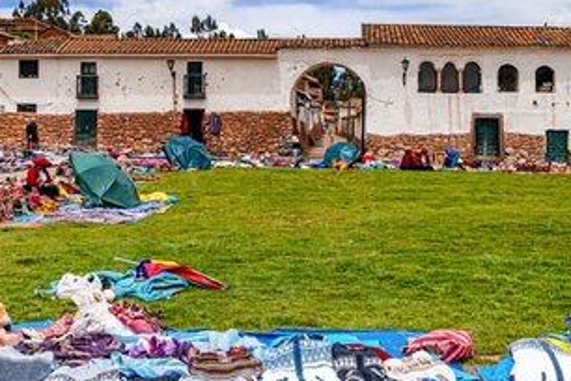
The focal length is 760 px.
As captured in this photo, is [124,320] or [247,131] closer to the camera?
[124,320]

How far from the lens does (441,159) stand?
28.8m

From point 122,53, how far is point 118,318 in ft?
86.9

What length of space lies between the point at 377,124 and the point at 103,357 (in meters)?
25.5

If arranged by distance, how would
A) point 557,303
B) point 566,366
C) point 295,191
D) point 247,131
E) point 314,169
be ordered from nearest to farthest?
1. point 566,366
2. point 557,303
3. point 295,191
4. point 314,169
5. point 247,131

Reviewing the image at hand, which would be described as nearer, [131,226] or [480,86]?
[131,226]

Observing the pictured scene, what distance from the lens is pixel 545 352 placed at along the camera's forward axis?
502 centimetres

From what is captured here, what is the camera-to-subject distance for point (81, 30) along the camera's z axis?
69340 millimetres

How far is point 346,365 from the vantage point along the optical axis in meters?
5.04

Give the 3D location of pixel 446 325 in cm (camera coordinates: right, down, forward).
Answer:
(133, 110, 630)

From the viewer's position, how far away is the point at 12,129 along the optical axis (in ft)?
109

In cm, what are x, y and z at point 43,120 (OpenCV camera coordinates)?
(-983, -296, 3265)

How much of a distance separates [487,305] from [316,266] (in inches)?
96.0

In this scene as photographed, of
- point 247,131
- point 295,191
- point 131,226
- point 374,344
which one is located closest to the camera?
point 374,344

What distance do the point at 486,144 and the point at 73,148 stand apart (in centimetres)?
1661

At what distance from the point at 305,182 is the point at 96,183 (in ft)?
21.9

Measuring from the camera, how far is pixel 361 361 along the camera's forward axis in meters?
5.09

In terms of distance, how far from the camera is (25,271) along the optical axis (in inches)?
347

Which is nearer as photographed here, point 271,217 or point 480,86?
point 271,217

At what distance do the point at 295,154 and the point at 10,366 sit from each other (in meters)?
25.6

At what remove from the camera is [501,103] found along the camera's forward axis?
97.4 ft

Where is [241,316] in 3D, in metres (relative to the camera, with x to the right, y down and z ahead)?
(-0.35, 1.05, 6.71)

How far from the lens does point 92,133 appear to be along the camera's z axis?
32430 mm
